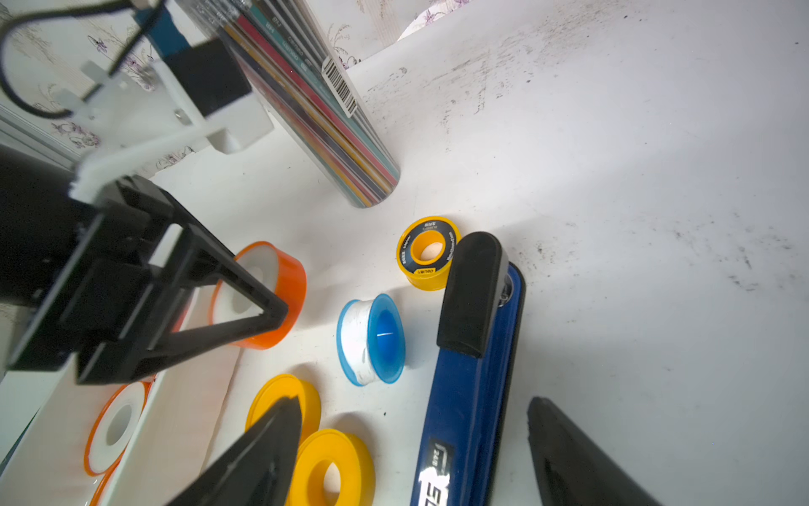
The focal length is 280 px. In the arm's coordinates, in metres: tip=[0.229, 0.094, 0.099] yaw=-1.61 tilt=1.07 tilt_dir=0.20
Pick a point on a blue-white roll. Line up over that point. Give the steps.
Blue-white roll: at (369, 324)
Where the gripper would land: (451, 422)
Offset right in the image ≈ -0.046 m
Offset up in the image ≈ 0.049 m
Image right, in the arm's axes = (cos(yaw), sin(yaw)) = (cos(-1.61), sin(-1.61)) = (-0.039, -0.999)
Image up, in the arm's axes = (-sin(yaw), cos(yaw)) = (0.999, -0.039)
Move = offset right × image right + offset up × image up = -0.046 × (-0.039, -0.999) + 0.049 × (0.999, -0.039) = (0.051, 0.044) m
Target = tip + move = (0.229, 0.094) + (0.051, 0.044) = (0.280, 0.138) m
Length of the move = √(0.051² + 0.044²) = 0.067 m
Lined up before the move (within 0.02 m)? 0.067 ≥ 0.02, so no
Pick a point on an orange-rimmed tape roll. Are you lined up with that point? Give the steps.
Orange-rimmed tape roll: at (274, 267)
Where the gripper would land: (451, 422)
Offset right in the image ≈ -0.115 m
Offset up in the image ≈ 0.089 m
Image right, in the arm's axes = (cos(yaw), sin(yaw)) = (cos(-1.61), sin(-1.61)) = (-0.039, -0.999)
Image up, in the arm's axes = (-sin(yaw), cos(yaw)) = (0.999, -0.039)
Move = offset right × image right + offset up × image up = -0.115 × (-0.039, -0.999) + 0.089 × (0.999, -0.039) = (0.093, 0.111) m
Target = tip + move = (0.229, 0.094) + (0.093, 0.111) = (0.322, 0.205) m
Length of the move = √(0.093² + 0.111²) = 0.145 m
Lined up (within 0.02 m)? 0.145 ≥ 0.02, so no
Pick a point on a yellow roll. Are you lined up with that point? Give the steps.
Yellow roll: at (434, 230)
Where the gripper would land: (451, 422)
Offset right in the image ≈ -0.012 m
Offset up in the image ≈ 0.128 m
Image right, in the arm's axes = (cos(yaw), sin(yaw)) = (cos(-1.61), sin(-1.61)) = (-0.039, -0.999)
Image up, in the arm's axes = (-sin(yaw), cos(yaw)) = (0.999, -0.039)
Move = offset right × image right + offset up × image up = -0.012 × (-0.039, -0.999) + 0.128 × (0.999, -0.039) = (0.128, 0.007) m
Target = tip + move = (0.229, 0.094) + (0.128, 0.007) = (0.357, 0.101) m
Length of the move = √(0.128² + 0.007²) = 0.128 m
Lined up (within 0.02 m)? 0.128 ≥ 0.02, so no
